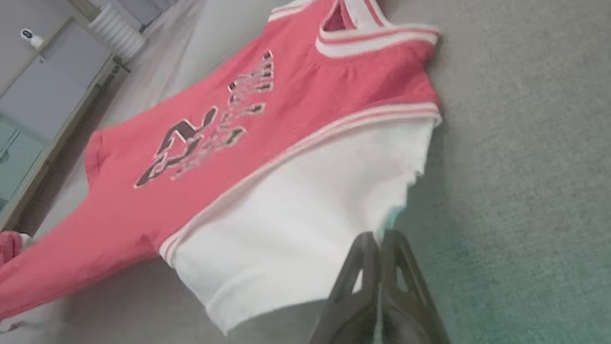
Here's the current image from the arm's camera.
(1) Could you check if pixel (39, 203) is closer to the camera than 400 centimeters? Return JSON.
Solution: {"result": true}
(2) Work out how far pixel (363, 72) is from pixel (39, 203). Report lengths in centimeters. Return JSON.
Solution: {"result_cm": 274.3}
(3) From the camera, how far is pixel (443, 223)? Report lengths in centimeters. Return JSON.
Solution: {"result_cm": 16.7}
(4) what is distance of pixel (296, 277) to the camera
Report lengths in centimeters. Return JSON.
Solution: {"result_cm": 15.3}
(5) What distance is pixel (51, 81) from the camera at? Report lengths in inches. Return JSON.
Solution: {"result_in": 107.2}
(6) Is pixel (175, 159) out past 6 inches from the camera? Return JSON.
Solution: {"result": true}
